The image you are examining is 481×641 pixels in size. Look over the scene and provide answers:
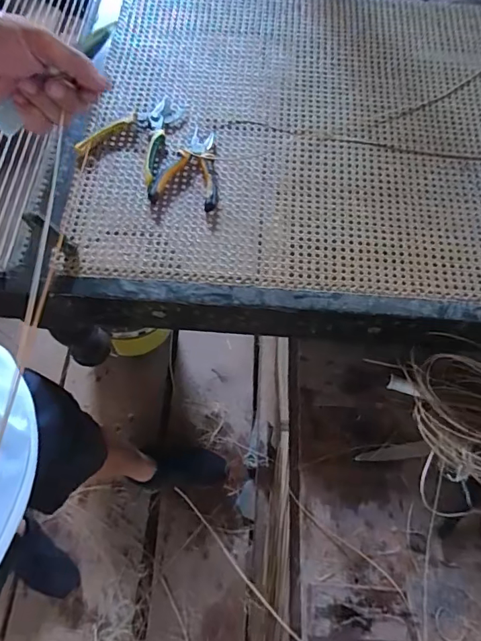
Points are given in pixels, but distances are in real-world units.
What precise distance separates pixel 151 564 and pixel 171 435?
0.320 m

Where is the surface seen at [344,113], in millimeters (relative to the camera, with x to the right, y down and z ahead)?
(179, -358, 791)

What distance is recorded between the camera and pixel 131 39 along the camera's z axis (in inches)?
34.13

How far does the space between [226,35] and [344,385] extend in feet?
2.306

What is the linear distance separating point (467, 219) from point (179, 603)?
1064mm

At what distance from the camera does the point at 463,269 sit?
67.3 cm

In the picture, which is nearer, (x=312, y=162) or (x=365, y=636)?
(x=365, y=636)

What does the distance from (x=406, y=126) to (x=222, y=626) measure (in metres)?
1.151

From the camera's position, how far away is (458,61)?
1004mm

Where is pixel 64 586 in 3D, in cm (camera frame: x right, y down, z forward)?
(-42.3, 63.7, 109.8)

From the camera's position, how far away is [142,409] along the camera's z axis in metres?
1.307

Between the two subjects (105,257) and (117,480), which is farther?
(117,480)

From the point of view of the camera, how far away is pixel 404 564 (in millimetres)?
612

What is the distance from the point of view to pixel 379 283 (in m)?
0.660

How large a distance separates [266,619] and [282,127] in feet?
3.589

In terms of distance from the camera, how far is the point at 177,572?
1.145 m

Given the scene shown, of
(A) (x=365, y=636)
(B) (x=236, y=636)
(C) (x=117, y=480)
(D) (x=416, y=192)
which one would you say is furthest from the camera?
(C) (x=117, y=480)

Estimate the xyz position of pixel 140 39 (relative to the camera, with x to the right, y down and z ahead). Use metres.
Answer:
(-0.190, -0.530, 0.865)

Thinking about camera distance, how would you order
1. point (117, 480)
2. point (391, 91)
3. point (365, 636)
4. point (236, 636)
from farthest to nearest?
1. point (117, 480)
2. point (236, 636)
3. point (391, 91)
4. point (365, 636)

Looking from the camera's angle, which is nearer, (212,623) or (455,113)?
(455,113)

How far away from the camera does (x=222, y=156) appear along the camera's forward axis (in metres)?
0.740

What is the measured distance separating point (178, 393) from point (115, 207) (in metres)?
0.737

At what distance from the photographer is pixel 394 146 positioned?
0.767m
